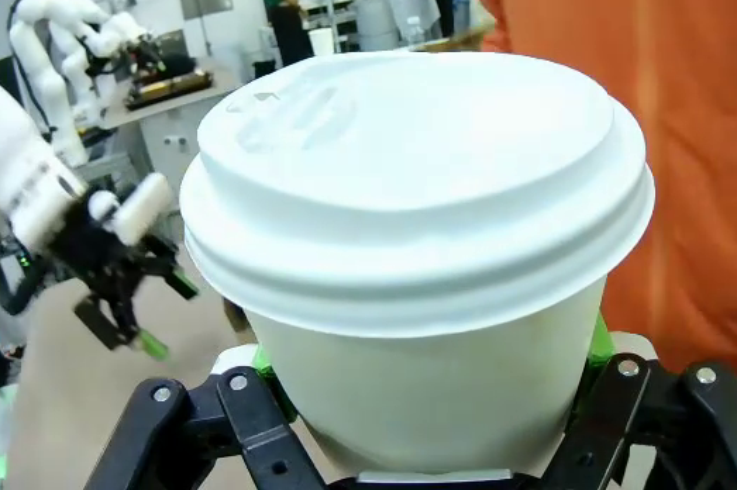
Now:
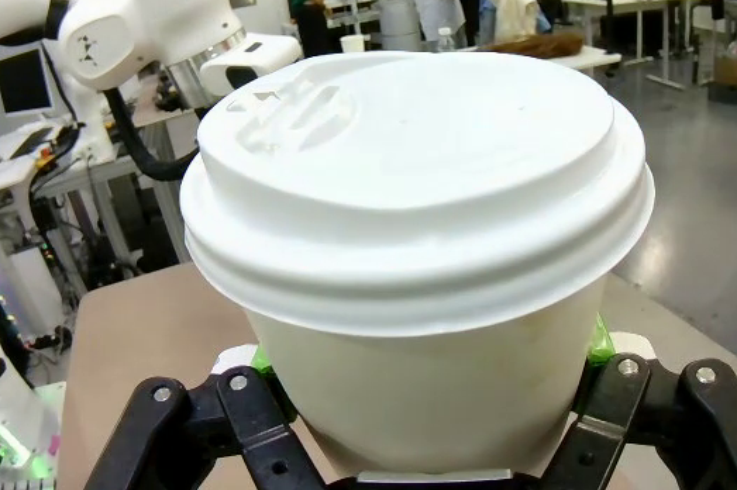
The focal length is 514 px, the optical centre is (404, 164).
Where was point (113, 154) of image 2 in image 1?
[85, 157]
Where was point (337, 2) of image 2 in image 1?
[313, 3]
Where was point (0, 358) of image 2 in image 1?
out of view
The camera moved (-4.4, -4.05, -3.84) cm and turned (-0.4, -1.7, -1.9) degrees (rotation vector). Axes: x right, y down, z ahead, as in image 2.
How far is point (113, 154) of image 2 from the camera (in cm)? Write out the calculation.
Match in image 1: (85, 157)
Lens distortion: too large to triangulate
Estimated depth ≈ 191.0 cm
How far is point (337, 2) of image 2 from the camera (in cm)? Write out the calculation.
Match in image 1: (313, 3)
Lens distortion: small
Corrected for the turn = (313, 3) rotated by (0.4, 1.7, 1.9) degrees = (334, -3)
Parallax in y = -3 - 2 = -5 px, too small to triangulate
Estimated depth ≈ 465.4 cm
